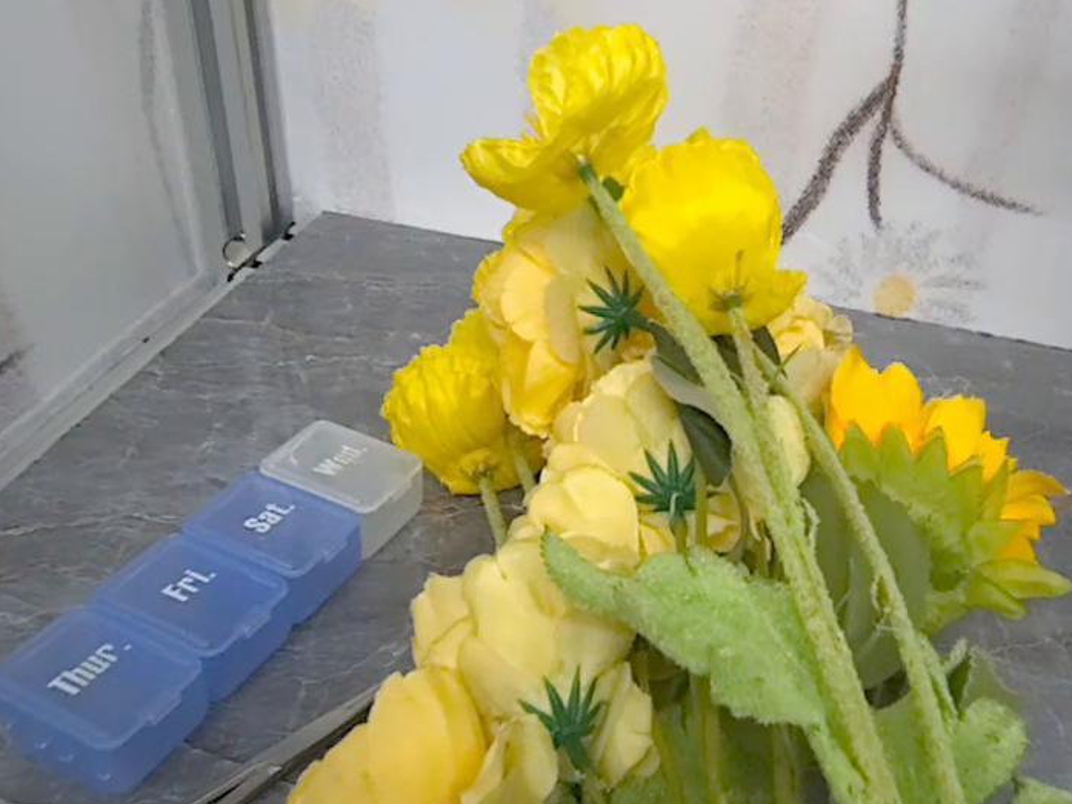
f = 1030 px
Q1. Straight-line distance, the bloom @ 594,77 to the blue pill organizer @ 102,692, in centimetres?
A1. 16.5 cm.

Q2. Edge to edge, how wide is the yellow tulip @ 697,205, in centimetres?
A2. 3.3 cm.

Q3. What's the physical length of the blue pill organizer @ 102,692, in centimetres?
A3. 11.5 cm.

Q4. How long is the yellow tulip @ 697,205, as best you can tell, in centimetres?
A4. 4.6 cm.

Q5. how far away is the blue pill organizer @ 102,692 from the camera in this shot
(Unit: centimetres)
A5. 22.4 cm.

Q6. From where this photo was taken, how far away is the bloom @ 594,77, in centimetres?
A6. 22.6 cm.

